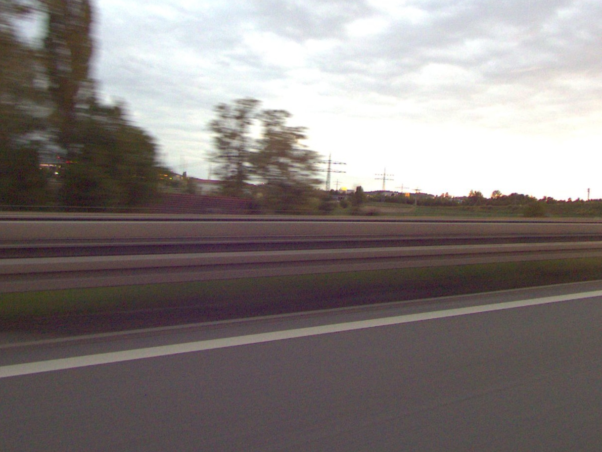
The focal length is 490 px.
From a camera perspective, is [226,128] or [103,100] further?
[226,128]

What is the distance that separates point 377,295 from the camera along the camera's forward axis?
25.5 feet

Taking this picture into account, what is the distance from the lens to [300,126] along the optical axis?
179 feet

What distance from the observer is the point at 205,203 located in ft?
180

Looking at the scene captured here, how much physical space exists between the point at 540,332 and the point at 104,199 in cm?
4271

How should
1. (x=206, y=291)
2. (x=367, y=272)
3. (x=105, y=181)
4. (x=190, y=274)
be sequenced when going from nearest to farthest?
(x=190, y=274), (x=206, y=291), (x=367, y=272), (x=105, y=181)

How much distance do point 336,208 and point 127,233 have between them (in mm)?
54564

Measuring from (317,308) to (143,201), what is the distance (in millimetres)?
45889

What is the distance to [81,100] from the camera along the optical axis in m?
54.0

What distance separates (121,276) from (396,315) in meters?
3.65

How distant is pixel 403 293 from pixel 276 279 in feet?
6.77

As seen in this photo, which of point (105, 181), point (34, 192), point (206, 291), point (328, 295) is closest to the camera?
point (206, 291)

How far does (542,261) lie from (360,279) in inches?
211

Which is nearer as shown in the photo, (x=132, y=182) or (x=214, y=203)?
(x=132, y=182)

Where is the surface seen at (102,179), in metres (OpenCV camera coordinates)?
(-18.39, -4.13, 43.90)

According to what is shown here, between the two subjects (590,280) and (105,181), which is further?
(105,181)

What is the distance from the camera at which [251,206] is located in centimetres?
5433

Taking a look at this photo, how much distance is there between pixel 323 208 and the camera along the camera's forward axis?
60.8 metres

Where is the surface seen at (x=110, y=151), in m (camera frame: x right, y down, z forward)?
(-18.42, -6.87, 45.86)

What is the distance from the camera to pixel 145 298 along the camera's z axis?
6.58 metres

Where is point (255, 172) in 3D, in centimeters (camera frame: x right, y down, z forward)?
(-518, -582, 5443)

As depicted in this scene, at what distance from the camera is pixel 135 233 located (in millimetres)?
5888

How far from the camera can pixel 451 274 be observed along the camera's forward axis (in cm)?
987
